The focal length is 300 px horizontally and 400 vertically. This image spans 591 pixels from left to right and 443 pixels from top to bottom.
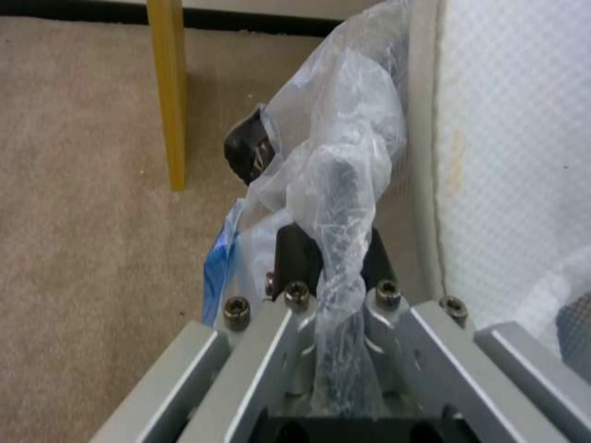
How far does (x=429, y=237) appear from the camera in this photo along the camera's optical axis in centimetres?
11.4

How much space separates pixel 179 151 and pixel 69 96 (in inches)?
15.60

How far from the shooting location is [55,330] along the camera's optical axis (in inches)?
15.78

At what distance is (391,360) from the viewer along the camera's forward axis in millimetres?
93

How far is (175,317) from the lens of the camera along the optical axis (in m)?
0.43

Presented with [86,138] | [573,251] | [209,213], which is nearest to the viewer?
[573,251]

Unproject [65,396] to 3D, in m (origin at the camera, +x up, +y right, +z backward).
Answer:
(-0.158, -0.274, -0.356)

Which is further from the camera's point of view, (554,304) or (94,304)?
(94,304)

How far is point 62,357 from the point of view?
0.38 meters

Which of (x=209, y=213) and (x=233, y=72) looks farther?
(x=233, y=72)

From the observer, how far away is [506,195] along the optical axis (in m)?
0.11

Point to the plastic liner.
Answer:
(335,178)

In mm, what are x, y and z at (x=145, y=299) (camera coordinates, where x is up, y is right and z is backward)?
(-88, -219, -442)

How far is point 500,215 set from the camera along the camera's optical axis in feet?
0.37

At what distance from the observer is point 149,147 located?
64.8cm

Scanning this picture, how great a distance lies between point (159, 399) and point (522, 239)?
129 mm

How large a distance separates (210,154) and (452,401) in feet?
2.10

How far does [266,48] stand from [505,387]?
107.4cm
